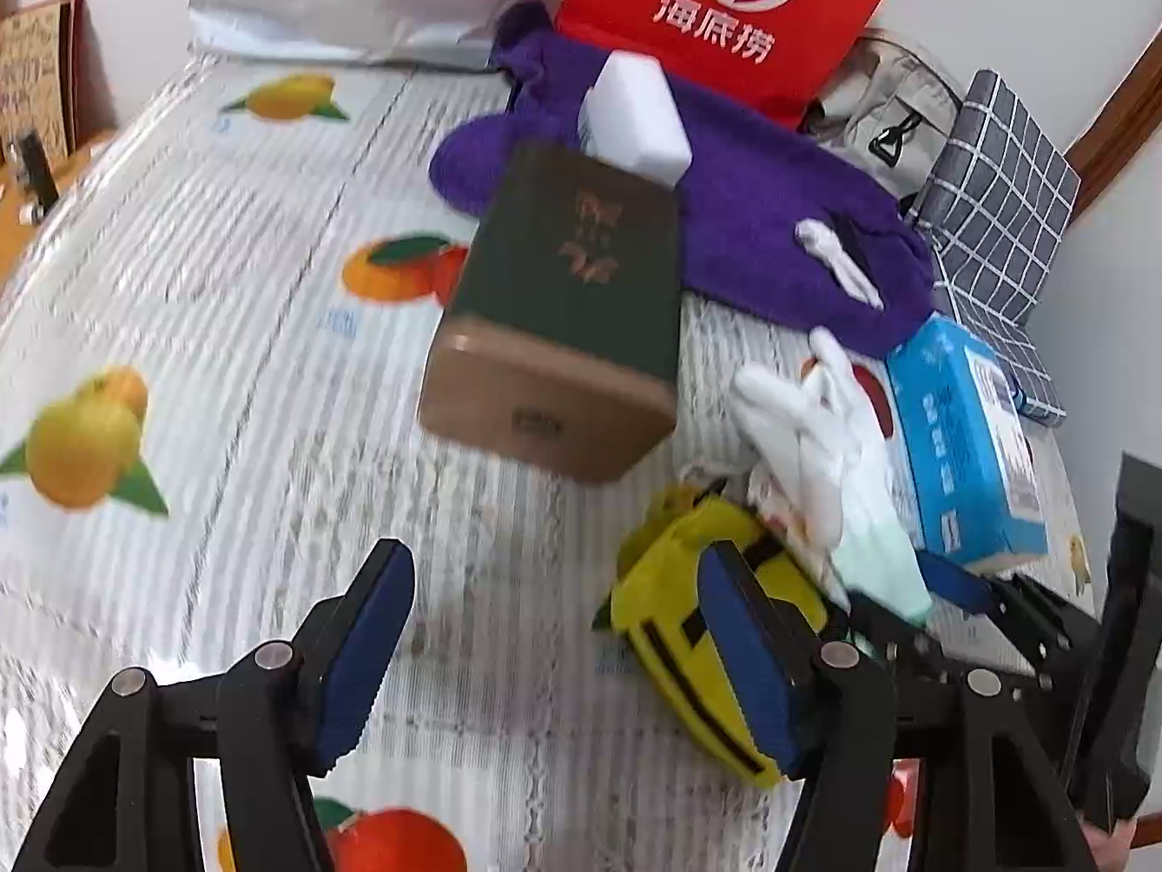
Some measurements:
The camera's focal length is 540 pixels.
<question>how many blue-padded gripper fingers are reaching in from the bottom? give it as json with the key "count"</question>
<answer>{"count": 2}</answer>
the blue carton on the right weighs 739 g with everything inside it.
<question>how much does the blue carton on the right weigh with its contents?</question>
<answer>it weighs 739 g.</answer>
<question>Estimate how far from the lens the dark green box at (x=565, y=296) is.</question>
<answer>16.7 cm.</answer>
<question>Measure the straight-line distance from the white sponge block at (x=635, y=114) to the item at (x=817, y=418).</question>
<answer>17.1 cm.</answer>
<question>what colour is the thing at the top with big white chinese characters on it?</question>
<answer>it's red.</answer>
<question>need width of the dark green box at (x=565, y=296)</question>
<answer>7.5 cm.</answer>
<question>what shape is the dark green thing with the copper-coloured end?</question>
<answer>a rectangular box with rounded edges</answer>
